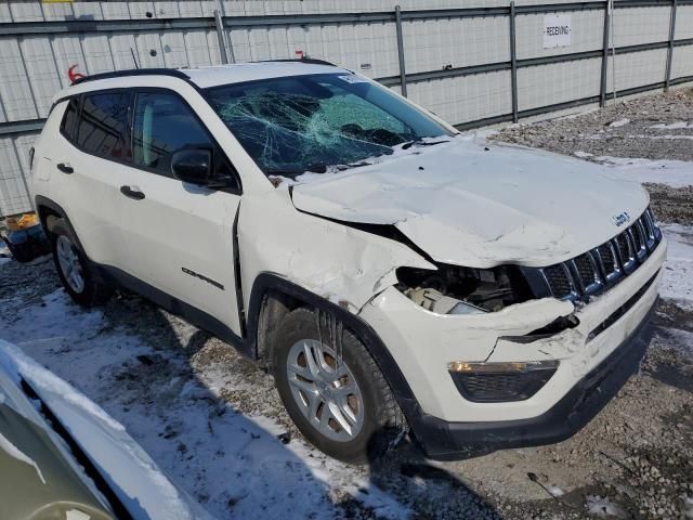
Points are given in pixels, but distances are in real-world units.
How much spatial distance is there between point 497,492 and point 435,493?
273mm

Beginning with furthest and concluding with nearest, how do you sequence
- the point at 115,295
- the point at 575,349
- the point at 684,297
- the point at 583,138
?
the point at 583,138
the point at 115,295
the point at 684,297
the point at 575,349

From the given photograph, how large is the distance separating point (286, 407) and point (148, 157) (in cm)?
177

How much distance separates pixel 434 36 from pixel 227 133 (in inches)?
392

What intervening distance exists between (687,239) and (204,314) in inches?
174

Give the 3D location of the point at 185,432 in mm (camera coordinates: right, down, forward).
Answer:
(-872, 937, 3088)

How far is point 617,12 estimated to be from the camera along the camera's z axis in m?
15.4

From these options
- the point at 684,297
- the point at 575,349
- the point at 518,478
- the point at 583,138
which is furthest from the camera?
the point at 583,138

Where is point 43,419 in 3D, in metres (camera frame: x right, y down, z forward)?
(-0.90, 0.48, 1.70)

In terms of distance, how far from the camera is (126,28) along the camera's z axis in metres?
8.23

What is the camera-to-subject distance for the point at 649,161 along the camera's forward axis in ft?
28.0

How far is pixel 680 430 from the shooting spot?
2826 millimetres

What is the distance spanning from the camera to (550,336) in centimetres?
213

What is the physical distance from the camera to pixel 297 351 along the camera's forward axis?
2.72 metres

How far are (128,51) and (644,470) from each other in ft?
27.5

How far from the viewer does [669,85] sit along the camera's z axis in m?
18.1

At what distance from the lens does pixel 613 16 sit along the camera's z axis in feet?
50.1

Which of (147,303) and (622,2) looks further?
(622,2)

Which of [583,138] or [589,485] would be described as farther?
[583,138]

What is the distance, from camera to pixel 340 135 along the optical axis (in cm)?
337

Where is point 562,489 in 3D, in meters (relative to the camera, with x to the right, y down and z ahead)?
(0.96, 1.02, 2.52)

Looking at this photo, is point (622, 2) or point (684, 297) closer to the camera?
point (684, 297)

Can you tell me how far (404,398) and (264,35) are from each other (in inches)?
339
